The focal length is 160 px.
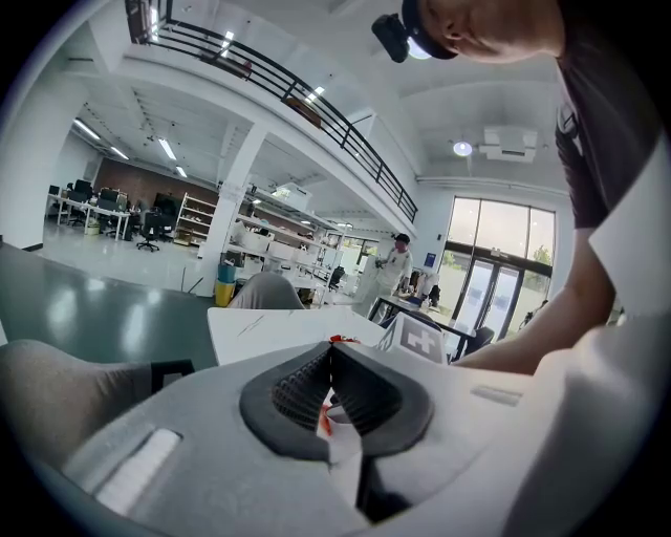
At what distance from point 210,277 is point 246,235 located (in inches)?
29.88

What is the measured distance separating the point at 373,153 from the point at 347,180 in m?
1.316

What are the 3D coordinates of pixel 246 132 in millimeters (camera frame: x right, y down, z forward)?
(-1504, -2333, 2073)

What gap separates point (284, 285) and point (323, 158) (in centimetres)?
234.4

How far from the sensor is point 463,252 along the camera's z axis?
4.208 m

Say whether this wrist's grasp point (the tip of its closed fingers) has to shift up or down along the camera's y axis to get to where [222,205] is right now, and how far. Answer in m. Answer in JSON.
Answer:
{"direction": "up", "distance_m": 0.787}

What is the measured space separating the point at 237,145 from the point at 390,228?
436.1 cm

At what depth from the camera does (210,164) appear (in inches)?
134.29

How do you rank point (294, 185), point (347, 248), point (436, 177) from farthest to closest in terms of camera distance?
point (347, 248), point (436, 177), point (294, 185)

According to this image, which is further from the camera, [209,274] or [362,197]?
[362,197]

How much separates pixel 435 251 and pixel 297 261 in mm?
4492

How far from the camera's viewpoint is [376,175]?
3.641 meters

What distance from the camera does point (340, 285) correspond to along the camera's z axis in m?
6.530

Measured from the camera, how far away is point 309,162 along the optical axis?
7.539ft

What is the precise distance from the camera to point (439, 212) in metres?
4.704

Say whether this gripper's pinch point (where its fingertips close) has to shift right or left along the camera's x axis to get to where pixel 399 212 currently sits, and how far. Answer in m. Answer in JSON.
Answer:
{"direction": "right", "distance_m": 1.862}

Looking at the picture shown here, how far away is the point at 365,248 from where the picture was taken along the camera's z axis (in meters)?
6.657

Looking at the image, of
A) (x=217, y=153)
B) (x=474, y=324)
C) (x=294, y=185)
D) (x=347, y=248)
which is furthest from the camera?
(x=347, y=248)

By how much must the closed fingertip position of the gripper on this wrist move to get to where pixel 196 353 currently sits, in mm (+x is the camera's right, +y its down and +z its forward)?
(-1055, 624, 786)

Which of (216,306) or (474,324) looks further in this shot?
(474,324)

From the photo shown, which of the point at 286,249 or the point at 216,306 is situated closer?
the point at 216,306

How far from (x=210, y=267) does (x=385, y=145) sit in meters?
4.916

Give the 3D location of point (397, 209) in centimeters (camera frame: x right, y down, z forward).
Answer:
(176.8, -155.2, 401.3)

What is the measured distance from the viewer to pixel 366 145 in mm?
3001

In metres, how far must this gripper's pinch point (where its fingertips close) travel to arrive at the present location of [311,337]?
0.401

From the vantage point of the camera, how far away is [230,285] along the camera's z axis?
66.59 inches

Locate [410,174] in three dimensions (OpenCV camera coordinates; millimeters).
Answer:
(2673, -3163, 4717)
